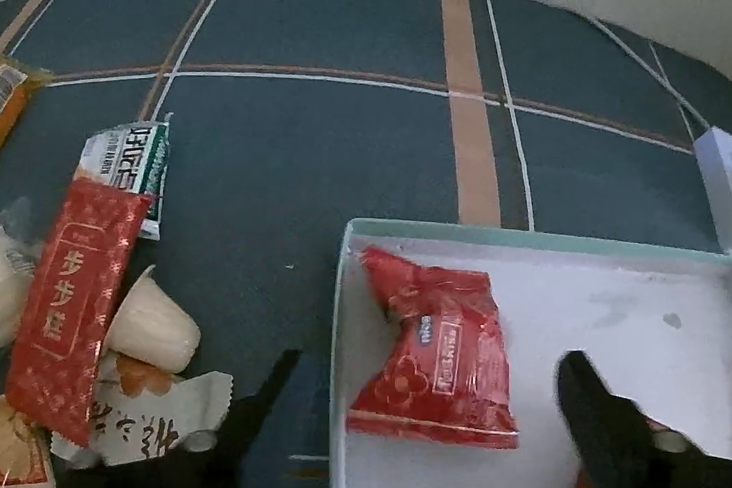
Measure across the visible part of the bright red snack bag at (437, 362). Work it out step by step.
Real size ~ 7.2 cm
Endpoints: (431, 440), (446, 268)
Size in pixels = sqrt((446 - 431)**2 + (440 - 268)**2) = 173 px
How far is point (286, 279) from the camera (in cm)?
20.0
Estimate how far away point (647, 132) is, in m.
0.32
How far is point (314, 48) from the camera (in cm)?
26.8
